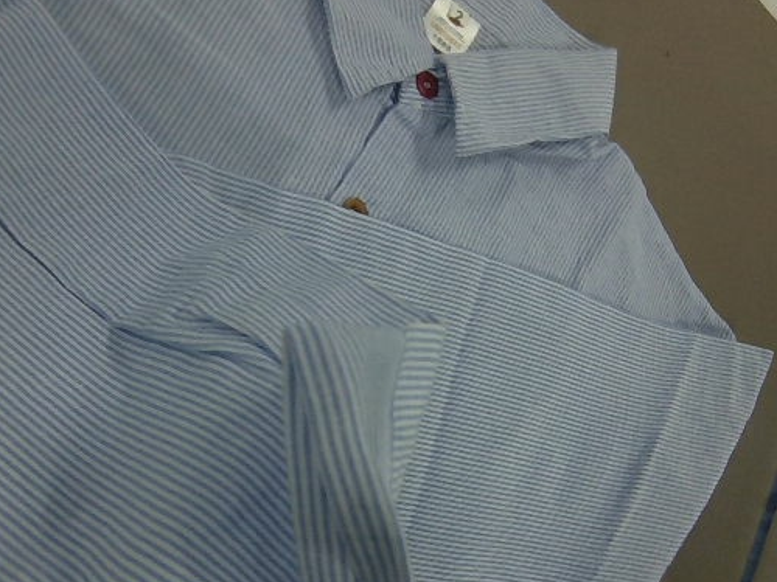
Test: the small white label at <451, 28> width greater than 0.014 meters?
yes
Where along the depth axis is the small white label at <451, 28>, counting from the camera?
Looks like 0.339 meters.
